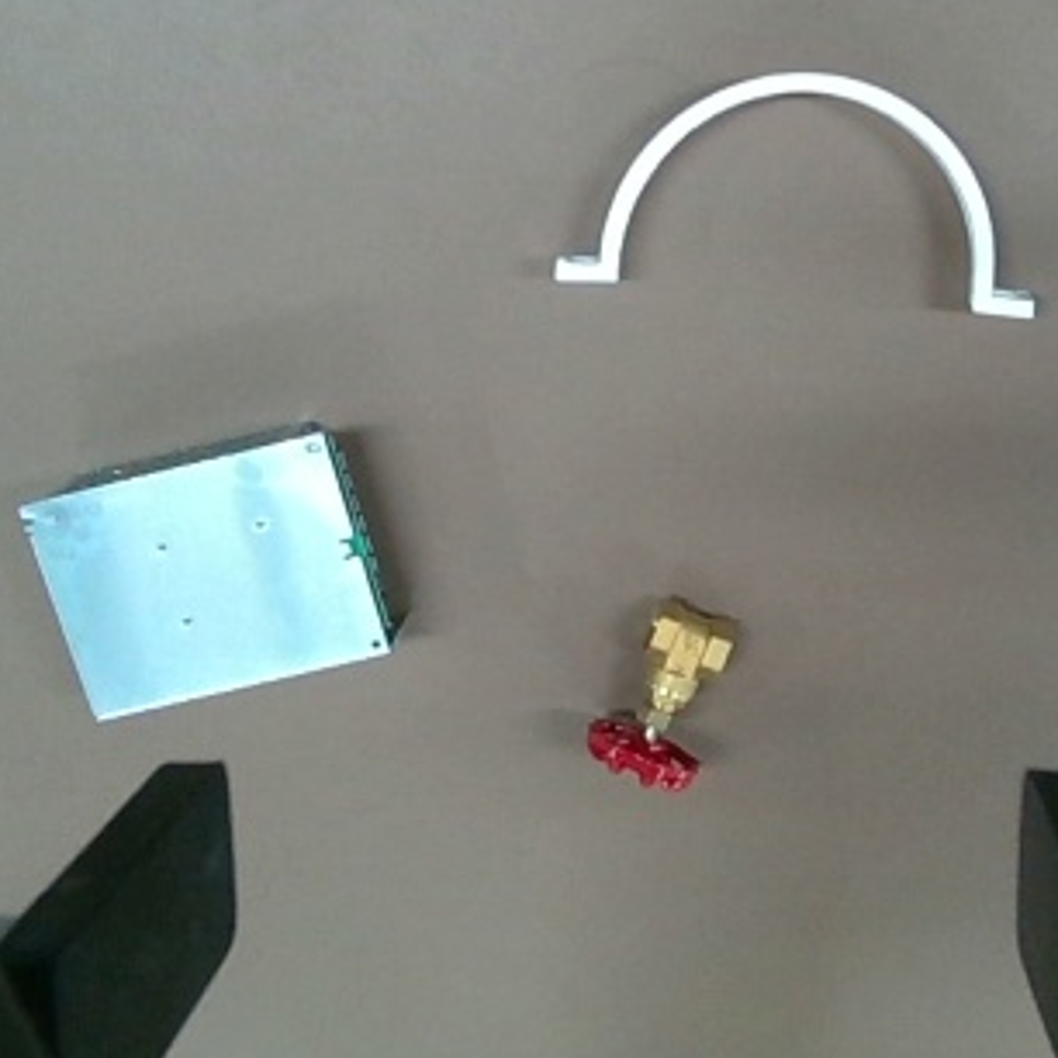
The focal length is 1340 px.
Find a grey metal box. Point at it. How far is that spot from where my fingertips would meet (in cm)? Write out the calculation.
Where the fingertips would meet: at (625, 843), depth ≈ 16.4 cm
Grey metal box: at (216, 568), depth ≈ 54.6 cm
Ahead = object depth - fingertip depth = 54.6 - 16.4 = 38.2 cm
Right of the fingertips ≈ -19.1 cm
Down from the fingertips ≈ 3.3 cm
Straight-line distance = sqrt(ahead^2 + right^2 + down^2) = sqrt(38.2^2 + (-19.1)^2 + 3.3^2) = 42.8 cm
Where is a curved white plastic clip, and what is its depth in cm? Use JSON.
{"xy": [796, 84], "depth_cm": 53.6}
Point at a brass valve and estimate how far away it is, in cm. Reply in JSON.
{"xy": [675, 700], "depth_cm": 57.8}
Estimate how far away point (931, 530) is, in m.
0.595
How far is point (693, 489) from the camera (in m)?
0.588
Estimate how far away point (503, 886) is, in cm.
62.0
